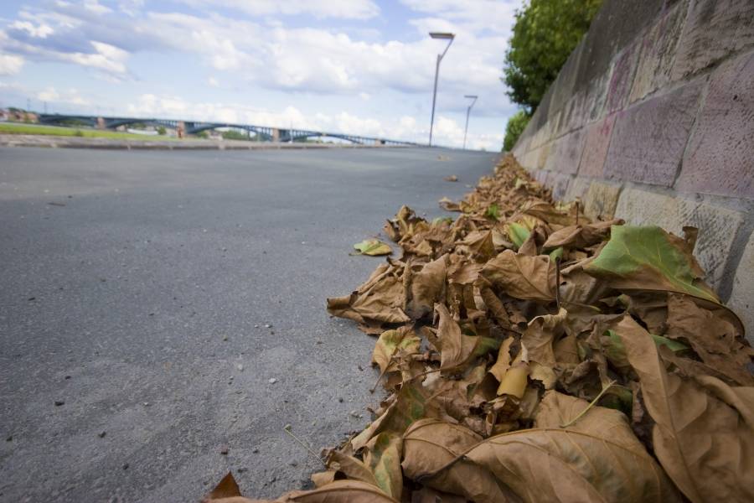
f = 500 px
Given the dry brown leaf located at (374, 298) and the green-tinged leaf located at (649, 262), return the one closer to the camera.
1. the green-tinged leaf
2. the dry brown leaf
1
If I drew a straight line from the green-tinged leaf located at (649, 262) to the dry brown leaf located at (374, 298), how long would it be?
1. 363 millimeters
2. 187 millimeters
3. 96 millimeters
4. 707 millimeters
1
